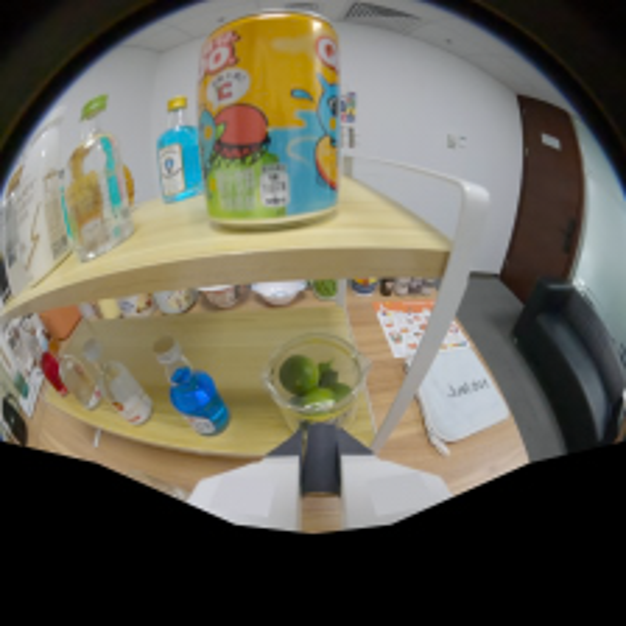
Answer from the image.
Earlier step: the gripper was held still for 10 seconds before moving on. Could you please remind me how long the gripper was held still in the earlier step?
10 seconds
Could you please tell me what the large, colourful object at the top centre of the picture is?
A drink can
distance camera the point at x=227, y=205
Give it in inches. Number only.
2.9
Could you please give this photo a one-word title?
Shelves
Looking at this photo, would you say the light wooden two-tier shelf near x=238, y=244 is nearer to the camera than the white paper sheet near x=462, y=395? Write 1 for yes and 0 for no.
1
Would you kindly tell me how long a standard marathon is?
About 42.2 kilometres
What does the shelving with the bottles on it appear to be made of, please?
The shelf boards seem to be made of light-coloured wood.
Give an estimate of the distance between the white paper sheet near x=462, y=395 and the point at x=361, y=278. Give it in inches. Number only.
16.1
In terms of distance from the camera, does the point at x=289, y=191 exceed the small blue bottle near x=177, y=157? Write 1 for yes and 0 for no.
0
